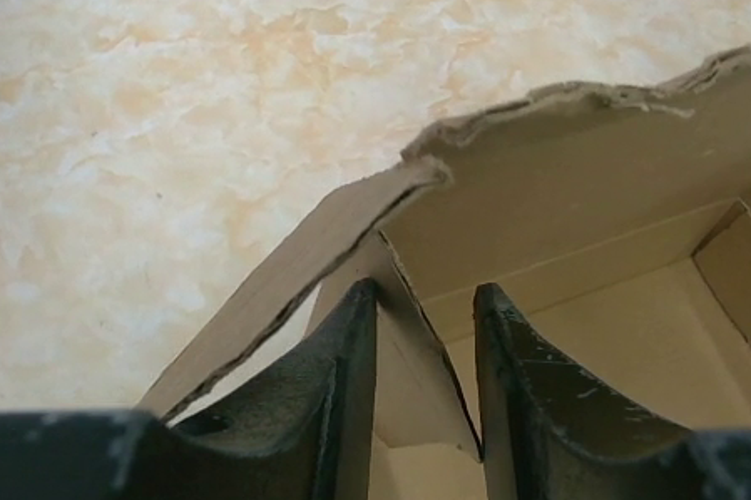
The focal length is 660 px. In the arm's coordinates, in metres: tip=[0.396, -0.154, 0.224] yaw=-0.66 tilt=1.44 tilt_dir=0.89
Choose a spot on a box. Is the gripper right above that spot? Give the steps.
Box: pixel (614, 173)
Where the gripper would land: (380, 476)
Error right in the picture ≈ 0.059 m
Error up in the picture ≈ 0.057 m
Picture right, in the arm's axes = (cos(yaw), sin(yaw)) = (cos(-0.66), sin(-0.66)) = (0.790, -0.613)
Picture up, in the arm's axes = (-sin(yaw), cos(yaw)) = (0.613, 0.790)
Move = error right · picture right + error up · picture up = 0.059 · (0.790, -0.613) + 0.057 · (0.613, 0.790) = (0.082, 0.009) m
New position = tip + move = (0.396, -0.154) + (0.082, 0.009) = (0.478, -0.145) m
Length of the move = √(0.082² + 0.009²) = 0.082 m
Lined up (within 0.02 m)? 0.082 ≥ 0.02, so no
